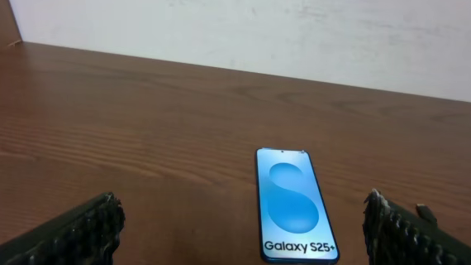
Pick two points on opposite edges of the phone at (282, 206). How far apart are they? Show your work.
True size: about 7.4 cm
Opposite edges: (259, 208), (324, 204)
Apparent size = sqrt((324 - 259)^2 + (208 - 204)^2) = 65 px
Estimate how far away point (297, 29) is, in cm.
55.8
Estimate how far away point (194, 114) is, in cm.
44.0
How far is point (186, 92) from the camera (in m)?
0.500
